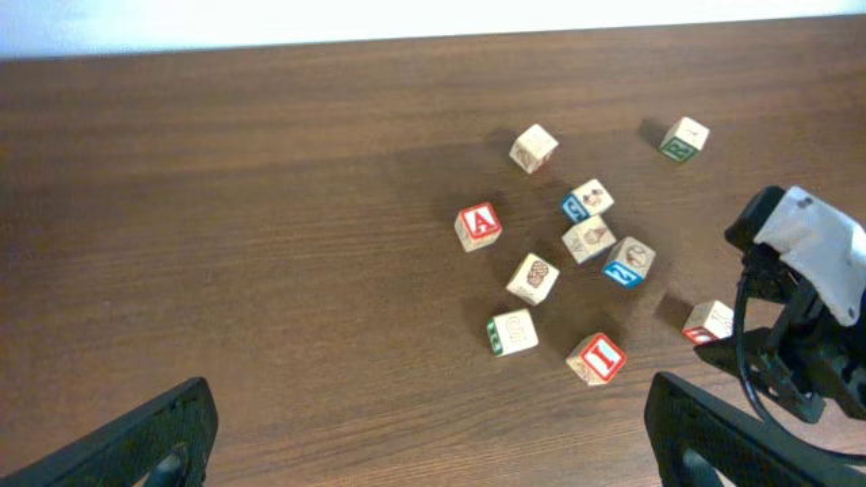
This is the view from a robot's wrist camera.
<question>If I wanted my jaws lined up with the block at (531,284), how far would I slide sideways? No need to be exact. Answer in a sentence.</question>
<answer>The lateral shift required before the jaws line up with the block at (531,284) is 8 centimeters right.</answer>
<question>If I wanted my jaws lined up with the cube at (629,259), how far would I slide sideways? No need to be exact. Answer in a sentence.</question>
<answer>The lateral shift required before the jaws line up with the cube at (629,259) is 18 centimeters right.</answer>
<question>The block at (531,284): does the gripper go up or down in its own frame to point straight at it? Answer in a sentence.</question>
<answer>For pointing at the block at (531,284), the required vertical shift in the gripper's own frame is down.</answer>
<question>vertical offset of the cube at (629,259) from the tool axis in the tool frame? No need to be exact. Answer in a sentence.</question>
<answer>The gripper's vertical error to the cube at (629,259), expressed in its own frame, is 11 centimeters down.</answer>
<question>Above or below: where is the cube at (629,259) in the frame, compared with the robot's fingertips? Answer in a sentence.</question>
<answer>The cube at (629,259) appears above the robot's fingertips in the frame.</answer>
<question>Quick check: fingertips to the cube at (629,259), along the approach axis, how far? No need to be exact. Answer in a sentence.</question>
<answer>The along-axis distance from the fingertips to the cube at (629,259) works out to 28 centimeters.</answer>
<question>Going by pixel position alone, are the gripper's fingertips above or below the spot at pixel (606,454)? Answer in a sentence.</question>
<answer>The gripper's fingertips appear above the spot at pixel (606,454) in the camera image.</answer>
